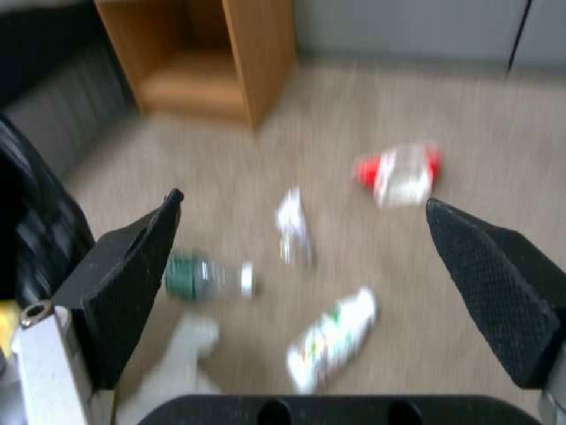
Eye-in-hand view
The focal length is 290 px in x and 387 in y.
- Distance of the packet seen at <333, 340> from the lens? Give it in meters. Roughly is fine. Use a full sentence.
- Seen from the camera, the packet seen at <333, 340> lies at a depth of 0.39 m.
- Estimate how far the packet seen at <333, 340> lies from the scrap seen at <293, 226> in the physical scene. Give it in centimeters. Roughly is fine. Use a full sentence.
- The distance separating the scrap seen at <293, 226> and the packet seen at <333, 340> is roughly 19 cm.
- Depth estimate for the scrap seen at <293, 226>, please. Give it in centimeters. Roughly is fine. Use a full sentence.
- The estimated depth of the scrap seen at <293, 226> from the camera is 53 cm.
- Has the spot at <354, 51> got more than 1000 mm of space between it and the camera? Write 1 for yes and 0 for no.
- 0
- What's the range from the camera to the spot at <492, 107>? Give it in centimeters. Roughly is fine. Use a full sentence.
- From the viewpoint of this photo, the spot at <492, 107> is 65 cm away.
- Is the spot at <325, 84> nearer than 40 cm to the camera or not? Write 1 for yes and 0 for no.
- 0
